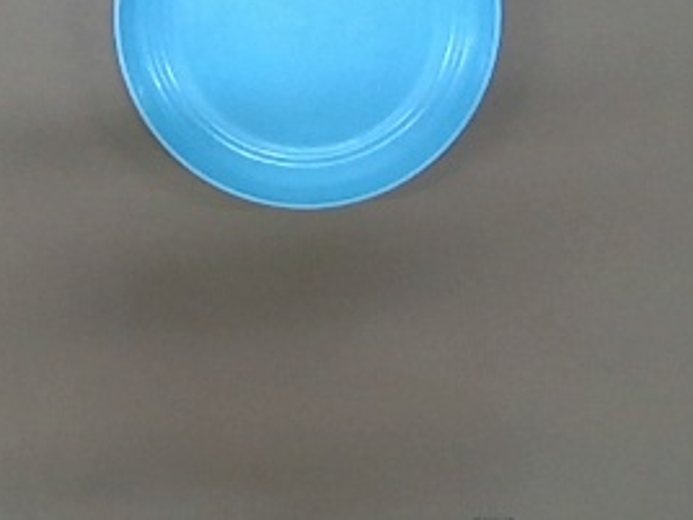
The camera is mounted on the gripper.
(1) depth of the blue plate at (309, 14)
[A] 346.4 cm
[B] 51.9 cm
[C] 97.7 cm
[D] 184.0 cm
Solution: [B]
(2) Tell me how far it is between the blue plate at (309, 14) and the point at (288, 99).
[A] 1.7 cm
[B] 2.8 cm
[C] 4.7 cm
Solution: [C]
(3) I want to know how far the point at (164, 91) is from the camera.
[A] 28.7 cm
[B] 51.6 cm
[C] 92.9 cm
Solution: [B]
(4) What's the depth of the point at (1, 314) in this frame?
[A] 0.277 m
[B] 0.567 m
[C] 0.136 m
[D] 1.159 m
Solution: [B]
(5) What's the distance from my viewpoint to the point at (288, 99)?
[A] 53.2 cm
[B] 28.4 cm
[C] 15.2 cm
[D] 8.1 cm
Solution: [A]
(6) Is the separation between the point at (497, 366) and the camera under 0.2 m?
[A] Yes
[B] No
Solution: [B]
